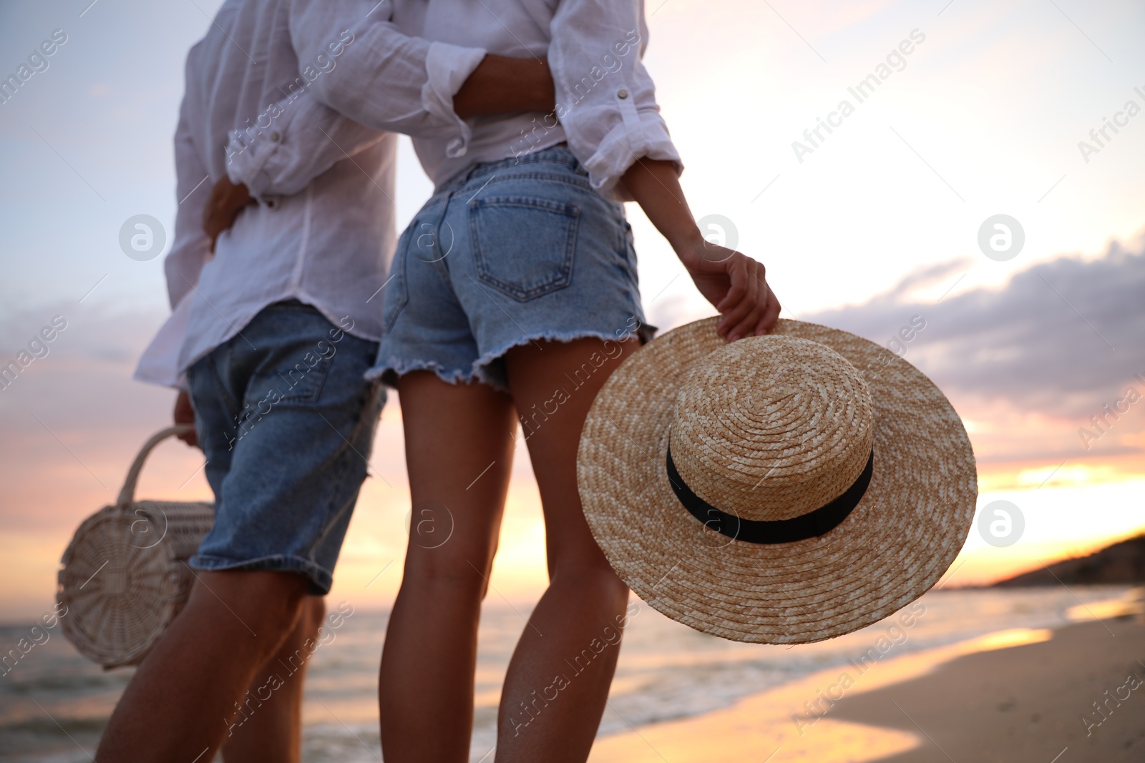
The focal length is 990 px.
Prompt: Would a 800 mm slot accommodate the straw hat at pixel (776, 480) widthwise? Answer yes or no.
Response: Yes

Prompt: I'm about to grab the hat crown at pixel (771, 428). How wide is it? Reply in plain English.
Response: I'd estimate 173 mm.

Prompt: Need to know the nearer one: the denim shorts at pixel (283, 440) or the woman's denim shorts at pixel (507, 271). Reply in plain English.
Response: That would be the woman's denim shorts.

Prompt: If I'm looking through this camera, how far away is the straw hat at pixel (776, 480)? Reply in plain English.
Response: Estimated at 905 mm.

